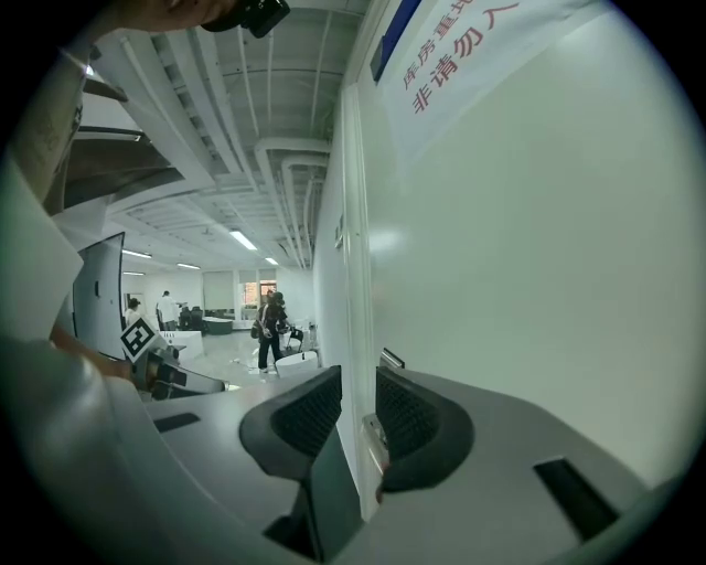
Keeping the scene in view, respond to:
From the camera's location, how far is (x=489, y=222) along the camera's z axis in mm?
104

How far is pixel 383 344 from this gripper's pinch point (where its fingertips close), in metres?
0.218

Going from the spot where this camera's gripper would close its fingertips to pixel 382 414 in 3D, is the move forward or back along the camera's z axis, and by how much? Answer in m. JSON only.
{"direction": "back", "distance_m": 0.019}

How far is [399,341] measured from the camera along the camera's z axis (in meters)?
0.249

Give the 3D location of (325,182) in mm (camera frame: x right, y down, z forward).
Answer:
(-243, -836, 1198)

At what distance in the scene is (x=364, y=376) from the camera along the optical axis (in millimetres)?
386

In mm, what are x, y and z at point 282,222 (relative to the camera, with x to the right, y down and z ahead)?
(-1023, -898, 2126)

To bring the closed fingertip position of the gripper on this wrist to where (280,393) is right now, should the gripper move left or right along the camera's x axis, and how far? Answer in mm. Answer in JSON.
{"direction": "left", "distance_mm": 28}

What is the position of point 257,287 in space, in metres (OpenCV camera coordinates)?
(-2.585, 0.022, 3.985)

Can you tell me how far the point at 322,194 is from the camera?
143.5cm

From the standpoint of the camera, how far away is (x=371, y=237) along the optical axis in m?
0.348

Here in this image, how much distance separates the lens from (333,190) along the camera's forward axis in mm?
777

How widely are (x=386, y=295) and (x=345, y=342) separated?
1.358 ft

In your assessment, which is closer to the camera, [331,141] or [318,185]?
[331,141]

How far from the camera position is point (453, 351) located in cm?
14.6

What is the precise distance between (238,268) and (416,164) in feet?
15.568

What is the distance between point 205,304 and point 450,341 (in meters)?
5.209

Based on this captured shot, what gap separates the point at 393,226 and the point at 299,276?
442.6 centimetres

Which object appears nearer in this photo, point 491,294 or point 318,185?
point 491,294

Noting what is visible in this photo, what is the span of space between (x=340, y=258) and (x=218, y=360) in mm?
4270

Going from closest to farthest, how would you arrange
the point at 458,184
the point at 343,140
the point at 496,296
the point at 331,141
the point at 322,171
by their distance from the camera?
1. the point at 496,296
2. the point at 458,184
3. the point at 343,140
4. the point at 331,141
5. the point at 322,171

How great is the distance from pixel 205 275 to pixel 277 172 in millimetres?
3925

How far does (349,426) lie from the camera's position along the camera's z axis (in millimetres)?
750

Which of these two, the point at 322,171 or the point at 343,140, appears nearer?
the point at 343,140

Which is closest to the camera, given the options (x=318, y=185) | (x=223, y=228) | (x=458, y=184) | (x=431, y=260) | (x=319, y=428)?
(x=319, y=428)

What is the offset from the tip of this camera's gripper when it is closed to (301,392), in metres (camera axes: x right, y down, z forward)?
(-0.020, -0.001, -0.035)

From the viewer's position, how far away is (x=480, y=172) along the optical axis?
0.334 ft
